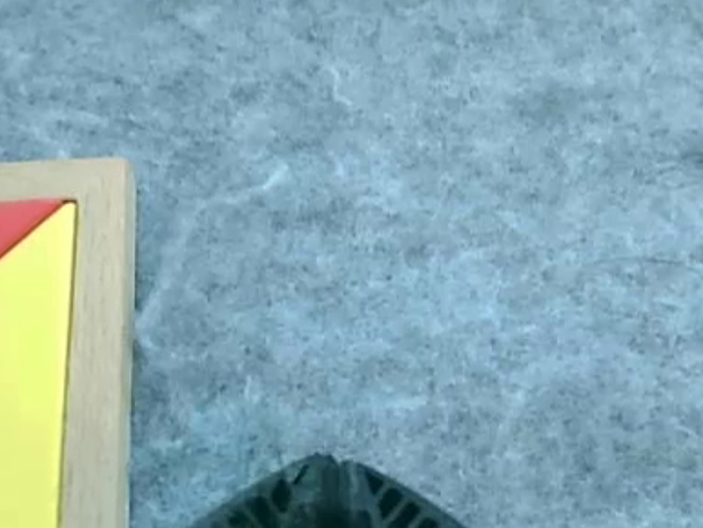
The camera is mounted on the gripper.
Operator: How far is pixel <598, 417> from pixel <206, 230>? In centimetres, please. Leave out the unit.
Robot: 8.9
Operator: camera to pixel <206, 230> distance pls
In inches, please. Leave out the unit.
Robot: 6.9
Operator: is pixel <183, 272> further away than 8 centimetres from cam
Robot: Yes
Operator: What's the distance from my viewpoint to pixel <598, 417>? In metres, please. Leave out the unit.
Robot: 0.156
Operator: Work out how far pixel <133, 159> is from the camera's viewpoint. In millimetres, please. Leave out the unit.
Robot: 184
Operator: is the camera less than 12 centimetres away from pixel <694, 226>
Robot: No
